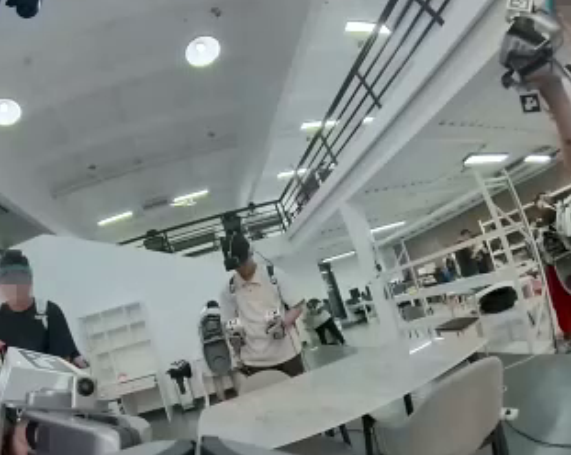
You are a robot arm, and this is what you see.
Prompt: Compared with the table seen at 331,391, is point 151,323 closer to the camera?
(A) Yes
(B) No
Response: B

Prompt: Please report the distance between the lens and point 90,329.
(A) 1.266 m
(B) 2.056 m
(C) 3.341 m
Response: C

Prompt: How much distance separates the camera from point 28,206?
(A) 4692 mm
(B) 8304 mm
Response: A

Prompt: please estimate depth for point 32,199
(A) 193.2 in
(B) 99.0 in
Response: A

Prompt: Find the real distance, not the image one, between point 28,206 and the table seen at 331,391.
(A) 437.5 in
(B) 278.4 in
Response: B

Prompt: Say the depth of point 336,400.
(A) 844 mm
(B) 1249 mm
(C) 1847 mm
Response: A

